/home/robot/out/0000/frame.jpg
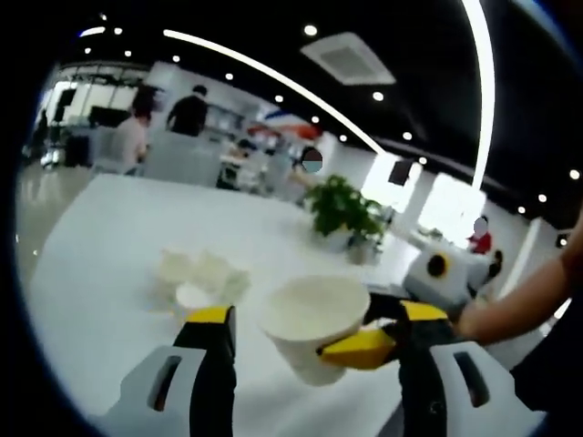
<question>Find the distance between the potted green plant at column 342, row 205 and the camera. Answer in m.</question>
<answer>0.73 metres</answer>
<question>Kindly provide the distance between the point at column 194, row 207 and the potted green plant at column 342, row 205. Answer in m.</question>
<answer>0.59 metres</answer>
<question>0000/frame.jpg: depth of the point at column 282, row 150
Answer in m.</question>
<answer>4.00 metres</answer>
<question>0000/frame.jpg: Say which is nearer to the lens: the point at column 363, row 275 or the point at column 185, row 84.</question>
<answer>the point at column 363, row 275</answer>
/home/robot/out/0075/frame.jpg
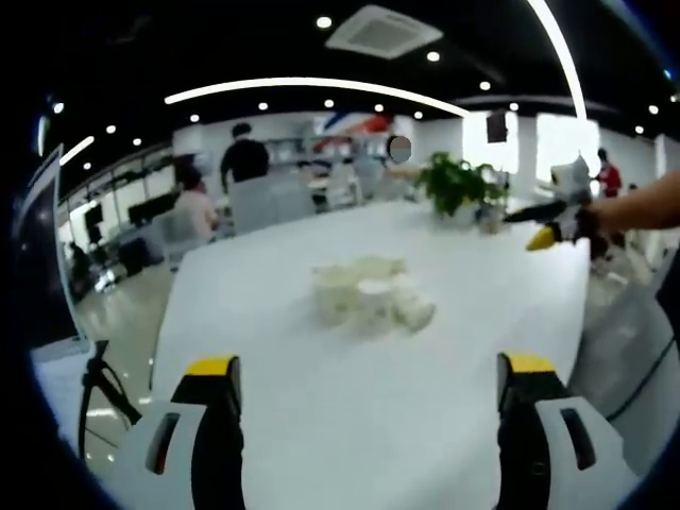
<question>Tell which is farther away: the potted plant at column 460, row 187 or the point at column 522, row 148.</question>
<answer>the point at column 522, row 148</answer>
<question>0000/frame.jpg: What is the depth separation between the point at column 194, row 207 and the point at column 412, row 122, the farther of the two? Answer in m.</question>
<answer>2.64 metres</answer>
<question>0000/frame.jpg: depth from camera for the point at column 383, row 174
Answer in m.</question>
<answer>5.97 metres</answer>
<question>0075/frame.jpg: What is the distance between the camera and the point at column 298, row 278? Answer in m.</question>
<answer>0.55 metres</answer>
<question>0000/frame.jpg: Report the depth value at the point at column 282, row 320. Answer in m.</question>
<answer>0.11 metres</answer>
